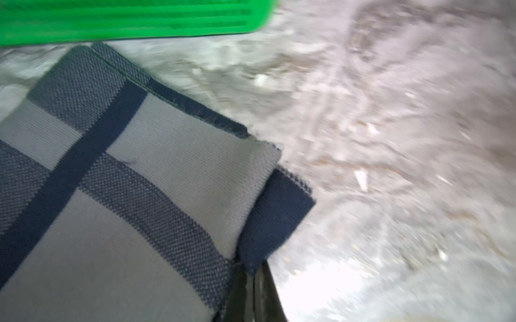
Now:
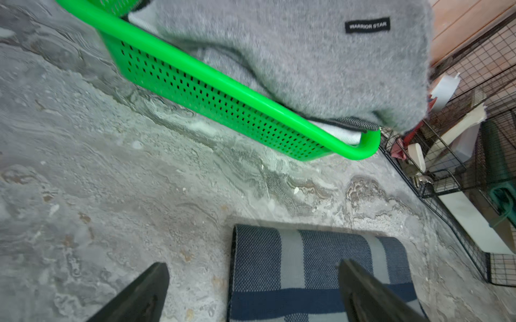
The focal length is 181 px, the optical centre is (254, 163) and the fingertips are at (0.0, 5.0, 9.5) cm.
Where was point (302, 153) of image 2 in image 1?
[240, 10]
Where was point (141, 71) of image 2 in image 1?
out of view
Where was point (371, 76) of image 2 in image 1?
out of view
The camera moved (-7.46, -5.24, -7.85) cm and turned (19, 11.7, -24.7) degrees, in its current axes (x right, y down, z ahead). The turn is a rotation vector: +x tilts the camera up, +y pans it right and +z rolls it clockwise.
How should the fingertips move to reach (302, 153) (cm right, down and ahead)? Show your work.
In image 1: (240, 10)
Lens distortion: small
With the camera's turn undone = (240, 10) rotated by (-19, -11.7, 24.7) degrees = (252, 91)
Disparity in y = 91 - 153 = -62 px
Pixels from centre = 91 - 163 = -72 px
Depth = (focal length × move down - pixels from centre × move ahead) / disparity = (181 × (-5.24) - (-72) × (-7.85)) / (-62) = (-948.44 - 565.2) / (-62) = -1513.64 / (-62) = 24.4 cm
Right of the camera = (x - centre x) × depth / focal length = (302 - 254) × 24.4 / 181 = 6.5 cm
Down from the camera = (y - centre y) × depth / focal length = (153 - 163) × 24.4 / 181 = -1.3 cm
From the fingertips = (right, down, depth) - fingertips = (6.5, -1.3, 24.4) - (0.0, 5.0, 9.5) = (6.5, -6.3, 14.9) cm
Would closing now pinch that exact spot? no
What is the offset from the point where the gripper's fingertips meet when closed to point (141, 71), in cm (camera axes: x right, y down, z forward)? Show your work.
In image 1: out of view, so can't triangulate
Estimated depth ≈ 19.2 cm
Right of the camera ≈ -11.9 cm
Down from the camera ≈ -9.3 cm
From the fingertips = (right, down, depth) - fingertips = (-11.9, -9.3, 19.2) - (0.0, 5.0, 9.5) = (-11.9, -14.3, 9.7) cm
Would closing now pinch that exact spot? no
